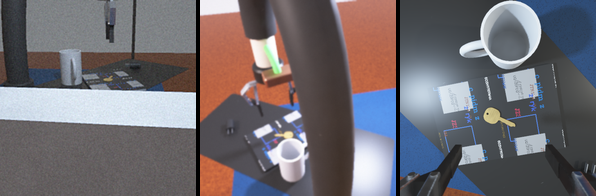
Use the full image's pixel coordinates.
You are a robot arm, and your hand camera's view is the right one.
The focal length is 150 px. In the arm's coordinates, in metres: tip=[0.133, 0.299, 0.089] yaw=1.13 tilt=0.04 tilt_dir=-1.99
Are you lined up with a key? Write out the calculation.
Key: at (495, 117)
Spot straight below the gripper: (503, 120)
Gap right in the picture ≈ -0.016 m
Gap up in the picture ≈ 0.005 m
Picture right, in the arm's axes = (cos(yaw), sin(yaw)) = (cos(1.13), sin(1.13)) = (0.427, 0.904)
Picture up, in the arm's axes = (-sin(yaw), cos(yaw)) = (-0.904, 0.427)
Move = gap right × picture right + gap up × picture up = -0.016 × (0.427, 0.904) + 0.005 × (-0.904, 0.427) = (-0.011, -0.012) m
Goal = tip + move = (0.133, 0.299) + (-0.011, -0.012) = (0.122, 0.287) m
Length of the move = √((-0.011)² + (-0.012)²) = 0.016 m
Lined up (within 0.02 m)? 0.016 < 0.02, so yes
